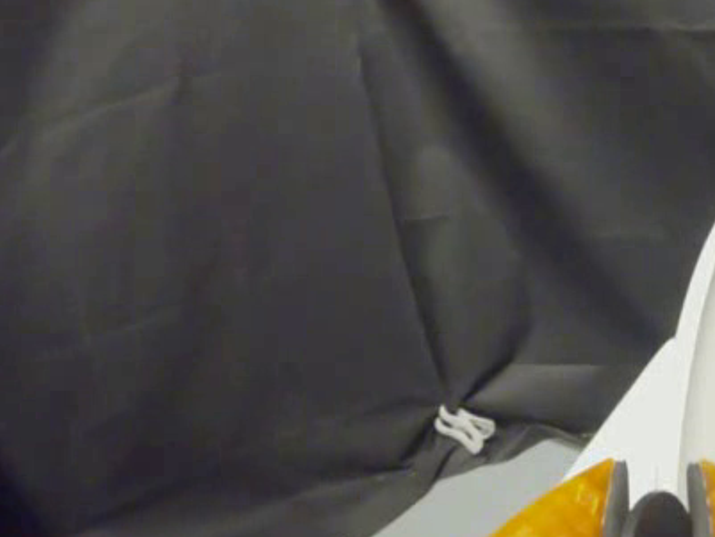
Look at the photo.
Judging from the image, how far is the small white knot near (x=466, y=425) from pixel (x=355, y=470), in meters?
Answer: approx. 0.3 meters
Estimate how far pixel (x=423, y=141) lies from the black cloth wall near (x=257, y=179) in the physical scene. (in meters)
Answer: approx. 0.3 meters
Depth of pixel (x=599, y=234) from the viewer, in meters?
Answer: approx. 1.0 meters
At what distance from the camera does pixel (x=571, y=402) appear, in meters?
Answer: approx. 1.2 meters
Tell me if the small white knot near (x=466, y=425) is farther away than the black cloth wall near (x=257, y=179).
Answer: yes
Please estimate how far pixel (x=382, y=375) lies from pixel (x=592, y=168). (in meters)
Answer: approx. 0.7 meters
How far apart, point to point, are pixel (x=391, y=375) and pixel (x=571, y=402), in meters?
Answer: approx. 0.4 meters
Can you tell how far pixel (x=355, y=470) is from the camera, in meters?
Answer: approx. 1.3 meters
